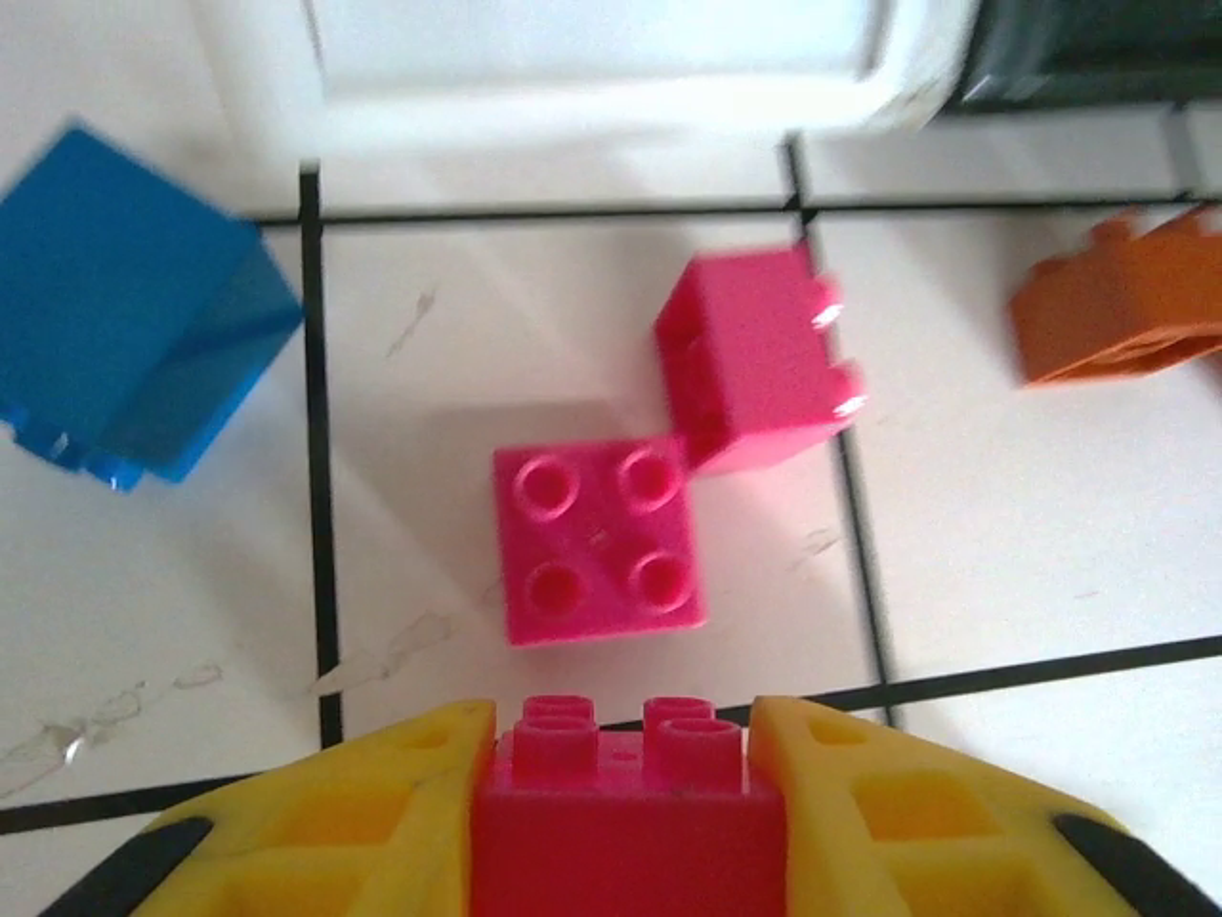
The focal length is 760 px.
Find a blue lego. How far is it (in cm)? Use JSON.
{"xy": [149, 306], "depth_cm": 10.5}
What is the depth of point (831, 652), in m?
0.142
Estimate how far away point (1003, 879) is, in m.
0.058
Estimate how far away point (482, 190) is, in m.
0.150
